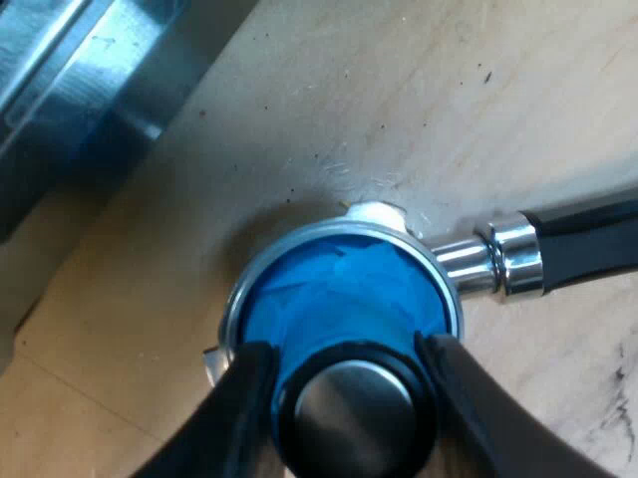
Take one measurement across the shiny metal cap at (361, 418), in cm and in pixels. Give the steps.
Actual size ~ 1.7 cm
Opposite edges: (294, 418), (415, 418)
Size in pixels = 415 - 294 = 121 px
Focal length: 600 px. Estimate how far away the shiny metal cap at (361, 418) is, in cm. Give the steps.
Distance = focal length * actual size / size in pixels = 600 * 1.7 / 121 = 8.4 cm
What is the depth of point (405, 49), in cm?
18.5
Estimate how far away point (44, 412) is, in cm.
17.5
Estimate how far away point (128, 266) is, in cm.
17.6
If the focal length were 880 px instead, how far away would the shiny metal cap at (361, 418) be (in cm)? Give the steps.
Distance = focal length * actual size / size in pixels = 880 * 1.7 / 121 = 12.4 cm
